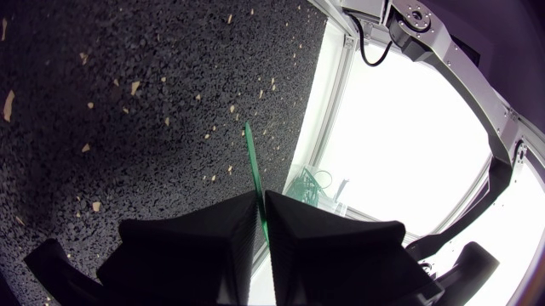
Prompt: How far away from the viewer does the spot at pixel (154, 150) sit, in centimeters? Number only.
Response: 8.6

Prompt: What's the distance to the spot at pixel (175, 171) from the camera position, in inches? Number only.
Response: 4.2

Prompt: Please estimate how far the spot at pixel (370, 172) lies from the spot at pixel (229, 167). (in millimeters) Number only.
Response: 715

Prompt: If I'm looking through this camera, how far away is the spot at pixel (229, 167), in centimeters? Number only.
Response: 16.5

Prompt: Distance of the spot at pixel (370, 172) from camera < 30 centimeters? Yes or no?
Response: no

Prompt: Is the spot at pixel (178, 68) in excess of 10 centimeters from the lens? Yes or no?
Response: no

